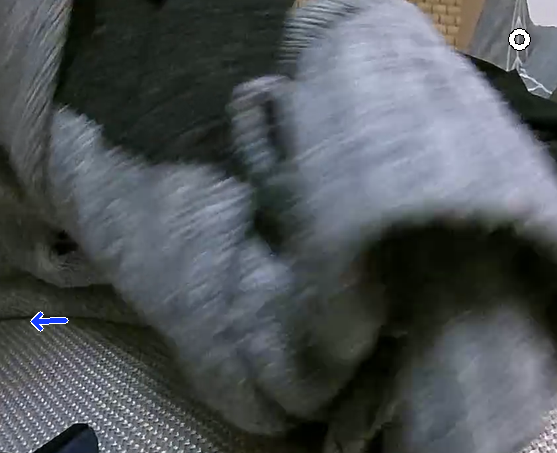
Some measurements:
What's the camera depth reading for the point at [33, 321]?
Estimated at 26 centimetres.

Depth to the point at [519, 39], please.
That's 50 centimetres.

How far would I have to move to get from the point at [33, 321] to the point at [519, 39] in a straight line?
The distance is about 56 centimetres.

